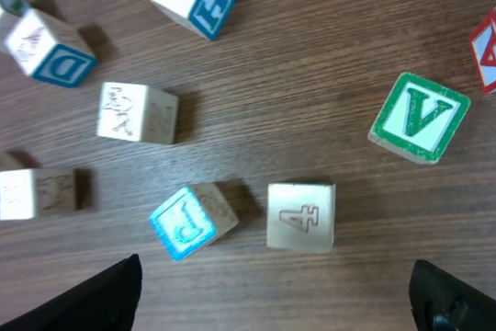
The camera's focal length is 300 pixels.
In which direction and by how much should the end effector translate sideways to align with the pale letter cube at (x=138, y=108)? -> About 7.4 centimetres left.
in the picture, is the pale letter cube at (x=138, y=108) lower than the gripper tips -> No.
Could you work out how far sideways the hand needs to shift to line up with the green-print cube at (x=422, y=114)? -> Probably 6.1 centimetres right.
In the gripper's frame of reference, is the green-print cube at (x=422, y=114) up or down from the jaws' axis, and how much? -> It's 3.9 centimetres up in the gripper's frame.
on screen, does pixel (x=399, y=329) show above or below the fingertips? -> Pixel (x=399, y=329) appears below the fingertips in the 2D image.
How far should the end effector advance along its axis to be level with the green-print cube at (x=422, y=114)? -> 4.9 centimetres along the approach axis.
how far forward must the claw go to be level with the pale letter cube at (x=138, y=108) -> 8.5 centimetres along the approach axis.
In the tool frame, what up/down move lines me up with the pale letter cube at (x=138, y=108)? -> It's 3.2 centimetres up in the gripper's frame.
